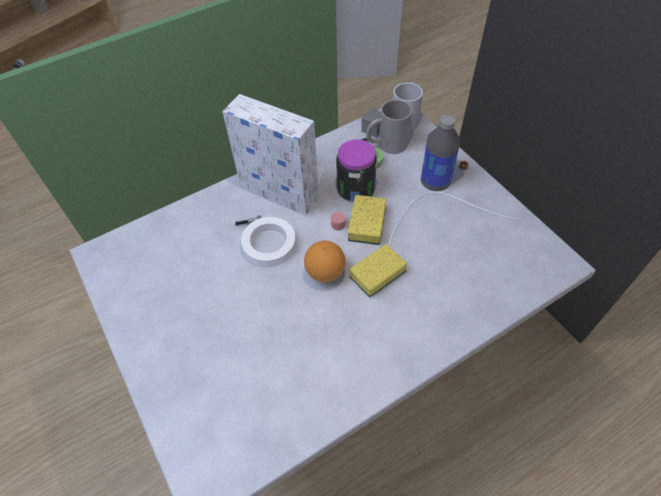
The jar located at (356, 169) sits 109.1cm from the camera.
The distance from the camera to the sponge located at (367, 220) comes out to 110.4cm.
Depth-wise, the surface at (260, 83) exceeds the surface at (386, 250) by 46.6cm.
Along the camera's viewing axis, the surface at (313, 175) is 110.3cm out.
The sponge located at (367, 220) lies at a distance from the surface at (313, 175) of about 14.5cm.
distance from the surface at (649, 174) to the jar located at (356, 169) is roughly 63.5cm
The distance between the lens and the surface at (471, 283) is 104.6cm.
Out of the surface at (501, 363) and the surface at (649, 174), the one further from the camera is the surface at (501, 363).
